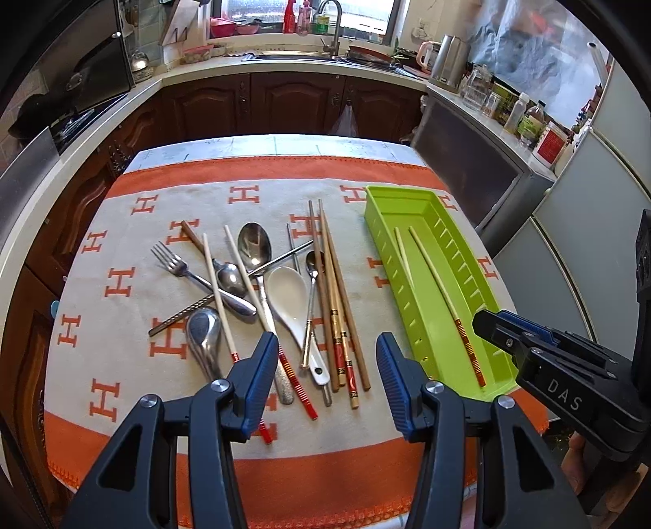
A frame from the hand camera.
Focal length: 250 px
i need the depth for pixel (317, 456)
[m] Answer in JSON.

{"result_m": 0.183}

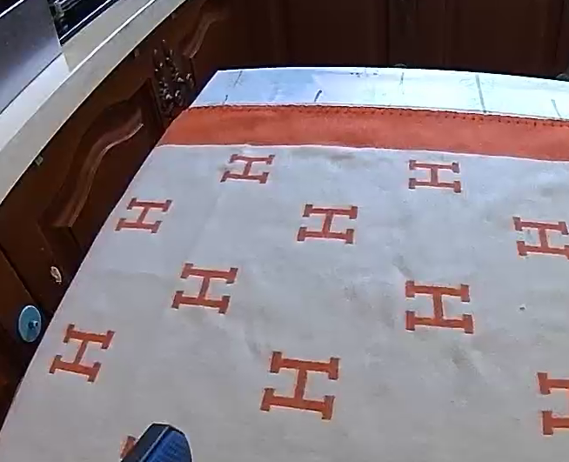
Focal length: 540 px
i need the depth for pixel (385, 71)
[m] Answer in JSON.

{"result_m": 0.636}

